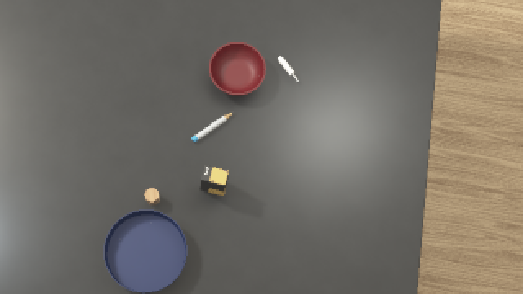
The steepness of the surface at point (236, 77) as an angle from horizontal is 1°.
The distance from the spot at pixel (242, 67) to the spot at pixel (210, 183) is 0.238 m.
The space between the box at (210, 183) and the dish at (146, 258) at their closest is 0.071 m.
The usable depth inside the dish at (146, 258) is 0.022 m.
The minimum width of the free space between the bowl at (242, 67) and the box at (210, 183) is 0.142 m.
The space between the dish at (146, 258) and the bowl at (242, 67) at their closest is 0.232 m.
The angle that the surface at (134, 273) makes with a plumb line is 90°.
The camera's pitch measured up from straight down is 18°.
